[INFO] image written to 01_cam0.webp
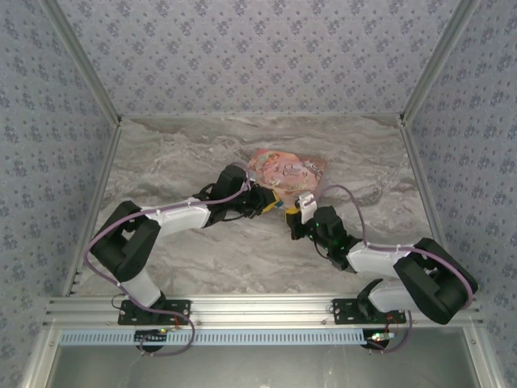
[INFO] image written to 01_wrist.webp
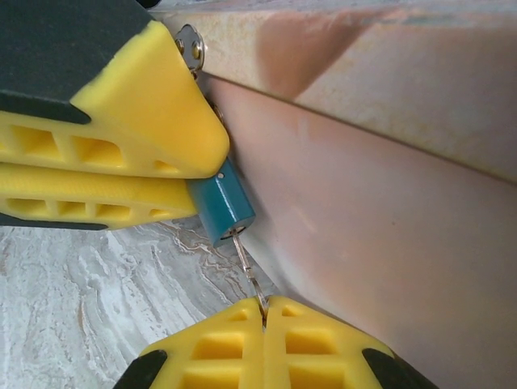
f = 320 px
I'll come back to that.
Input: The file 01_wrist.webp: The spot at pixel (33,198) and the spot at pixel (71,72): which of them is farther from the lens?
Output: spot at pixel (33,198)
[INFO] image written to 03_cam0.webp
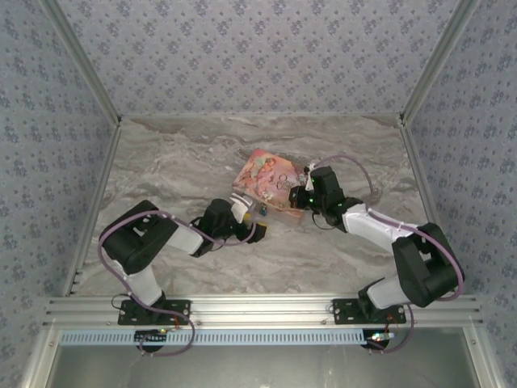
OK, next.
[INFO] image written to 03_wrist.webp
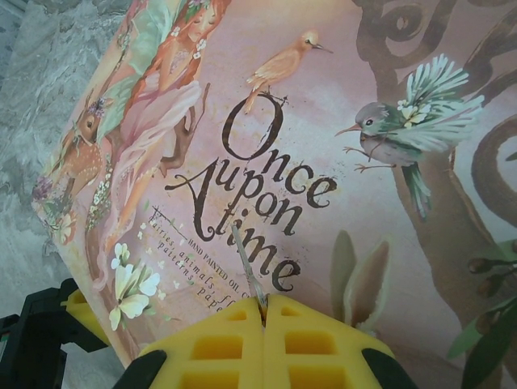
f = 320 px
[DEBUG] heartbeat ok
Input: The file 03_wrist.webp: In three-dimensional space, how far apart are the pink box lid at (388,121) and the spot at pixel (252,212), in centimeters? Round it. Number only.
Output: 5
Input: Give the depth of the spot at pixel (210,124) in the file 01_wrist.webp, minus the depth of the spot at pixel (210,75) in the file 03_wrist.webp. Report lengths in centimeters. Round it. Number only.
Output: -5
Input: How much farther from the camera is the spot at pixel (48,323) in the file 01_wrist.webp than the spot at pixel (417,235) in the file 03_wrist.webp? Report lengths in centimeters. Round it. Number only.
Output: 12
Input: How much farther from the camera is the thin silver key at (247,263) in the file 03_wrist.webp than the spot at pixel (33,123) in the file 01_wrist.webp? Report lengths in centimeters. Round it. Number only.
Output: 4
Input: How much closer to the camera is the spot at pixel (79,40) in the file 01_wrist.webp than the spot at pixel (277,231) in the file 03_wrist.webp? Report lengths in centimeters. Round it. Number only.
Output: 3
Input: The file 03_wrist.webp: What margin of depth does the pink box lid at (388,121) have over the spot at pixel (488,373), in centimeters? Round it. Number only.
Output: 2
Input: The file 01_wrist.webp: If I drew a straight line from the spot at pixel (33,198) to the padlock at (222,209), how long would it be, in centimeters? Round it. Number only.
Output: 5
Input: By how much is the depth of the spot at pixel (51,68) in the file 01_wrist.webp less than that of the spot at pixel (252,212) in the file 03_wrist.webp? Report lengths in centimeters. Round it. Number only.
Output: 5
